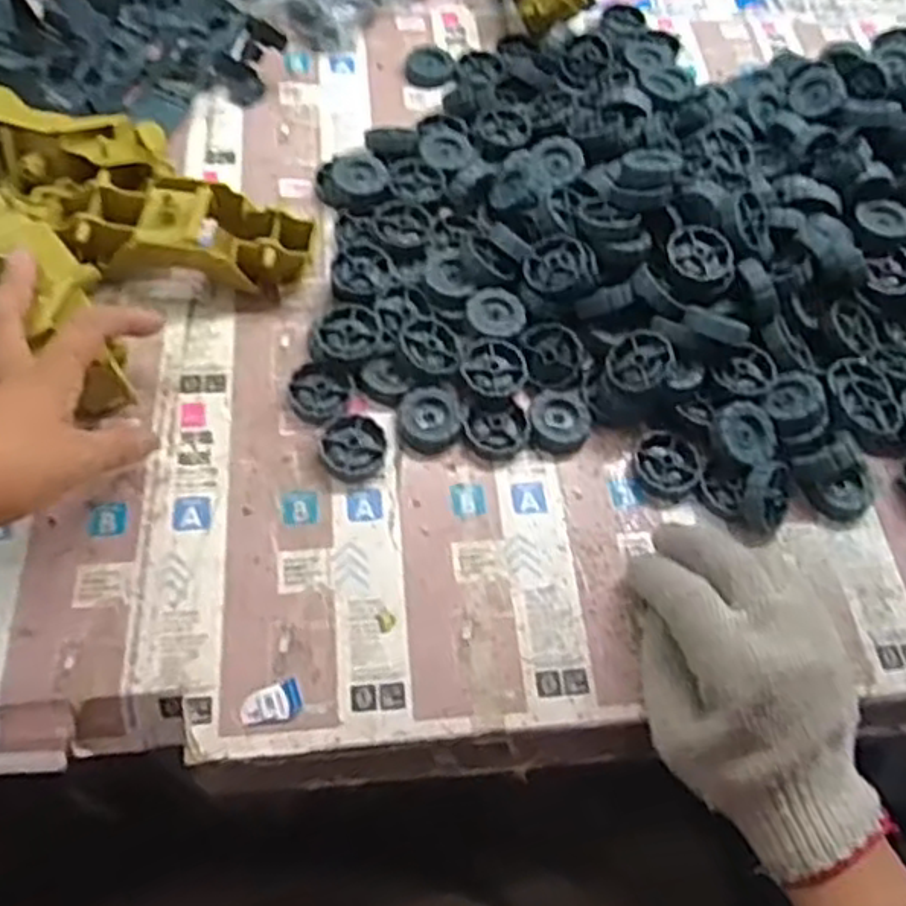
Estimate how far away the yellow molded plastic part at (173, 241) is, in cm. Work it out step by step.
Edge pixels: (60, 220), (314, 249)
Actual span ≈ 16.2 cm
Span in the image = √((314 − 60)² + (249 − 220)²) = 256 px
Focal length ≈ 930 px
Depth = focal length × actual span ÷ span in the image = 930 × 16.2 ÷ 256 = 58.9 cm
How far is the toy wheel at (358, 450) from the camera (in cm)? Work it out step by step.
Edge pixels: (353, 414), (353, 486)
Actual span ≈ 4.2 cm
Span in the image = 486 − 414 = 72 px
Depth = focal length × actual span ÷ span in the image = 930 × 4.2 ÷ 72 = 54.2 cm
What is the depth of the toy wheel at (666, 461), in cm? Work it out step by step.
Edge pixels: (629, 465), (702, 465)
Actual span ≈ 4.4 cm
Span in the image = 702 − 629 = 73 px
Depth = focal length × actual span ÷ span in the image = 930 × 4.4 ÷ 73 = 56.1 cm
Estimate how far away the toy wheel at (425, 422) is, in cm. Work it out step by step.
Edge pixels: (430, 386), (430, 457)
Actual span ≈ 4.3 cm
Span in the image = 457 − 386 = 71 px
Depth = focal length × actual span ÷ span in the image = 930 × 4.3 ÷ 71 = 56.3 cm
